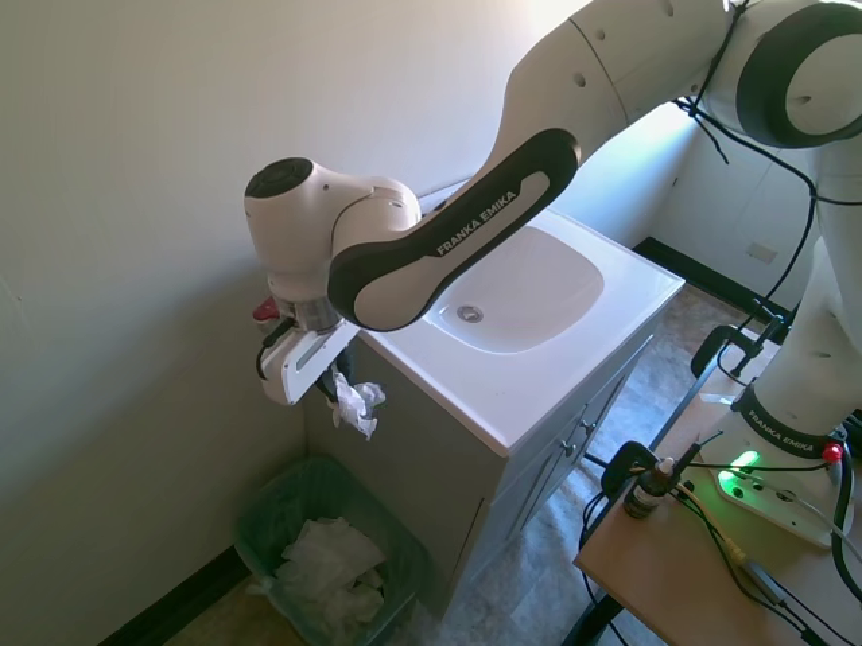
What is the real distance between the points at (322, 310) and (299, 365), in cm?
7.9
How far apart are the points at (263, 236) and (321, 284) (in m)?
0.08
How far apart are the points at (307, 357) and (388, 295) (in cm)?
20.2
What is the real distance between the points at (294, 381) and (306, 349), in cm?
4.0
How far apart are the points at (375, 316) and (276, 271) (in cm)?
13.7
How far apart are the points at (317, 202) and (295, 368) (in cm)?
20.3
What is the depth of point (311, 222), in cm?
51.3
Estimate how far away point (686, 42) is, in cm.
41.8
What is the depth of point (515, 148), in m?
0.43
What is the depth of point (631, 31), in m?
0.42
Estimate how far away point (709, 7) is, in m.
0.41
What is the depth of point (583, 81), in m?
0.43
